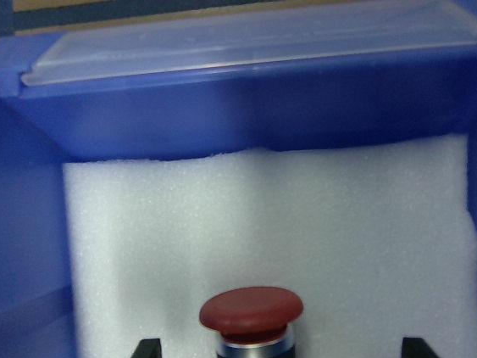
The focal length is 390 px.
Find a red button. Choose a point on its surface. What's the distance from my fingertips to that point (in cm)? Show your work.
Where the fingertips would meet: pixel (285, 346), depth ≈ 16.0 cm
Red button: pixel (249, 314), depth ≈ 13.4 cm
Ahead = object depth − fingertip depth = 13.4 − 16.0 = -2.6 cm
Right of the fingertips ≈ -1.4 cm
Down from the fingertips ≈ -2.0 cm
Total distance = √(ahead² + right² + down²) = √((-2.6)² + (-1.4)² + (-2.0)²) = 3.6 cm
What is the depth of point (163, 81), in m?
0.132
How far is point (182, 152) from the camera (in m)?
0.169
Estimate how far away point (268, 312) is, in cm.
13.5
